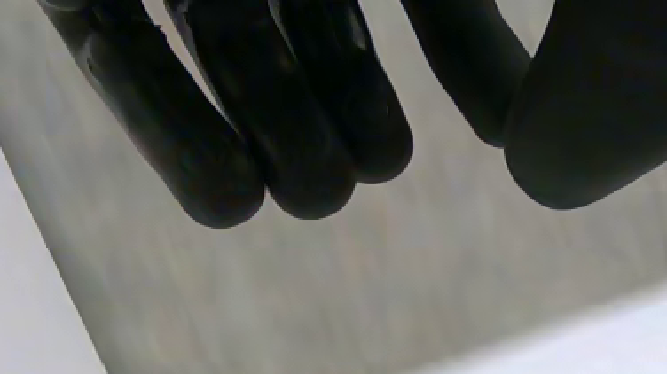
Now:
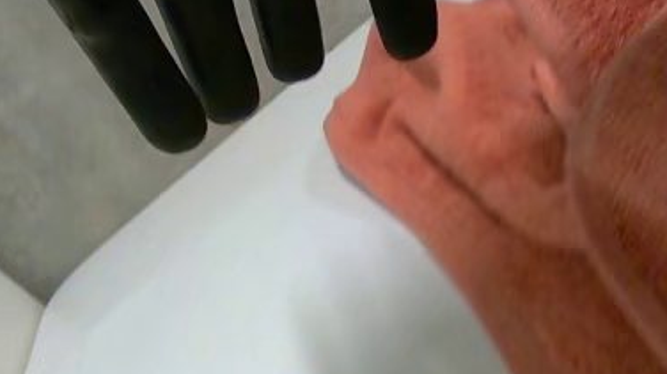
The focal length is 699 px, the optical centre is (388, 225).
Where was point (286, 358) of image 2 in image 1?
out of view
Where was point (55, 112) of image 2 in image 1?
[243, 334]
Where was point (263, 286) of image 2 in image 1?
out of view
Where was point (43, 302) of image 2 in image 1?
out of view
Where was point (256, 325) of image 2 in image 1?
out of view
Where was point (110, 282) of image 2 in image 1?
out of view
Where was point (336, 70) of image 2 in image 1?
out of view
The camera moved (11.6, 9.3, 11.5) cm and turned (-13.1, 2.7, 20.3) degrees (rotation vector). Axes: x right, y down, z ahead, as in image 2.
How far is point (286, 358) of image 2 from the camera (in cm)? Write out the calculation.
In image 1: out of view, so can't triangulate
Estimated depth: about 27.3 cm
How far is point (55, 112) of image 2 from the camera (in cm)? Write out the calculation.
In image 1: (243, 334)
Lens distortion: small
Without the rotation = (243, 334) rotated by (13.1, -2.7, -20.3) degrees = (230, 226)
Disparity in x = 230 - 55 = 175 px
Pixels from centre = 230 - 388 = -158 px
Depth = (focal length * move right - pixels from centre * move ahead) / disparity = (699 * 11.6 - (-158) * 11.5) / 175 = (8108.4 - (-1817)) / 175 = 9925.4 / 175 = 56.7 cm
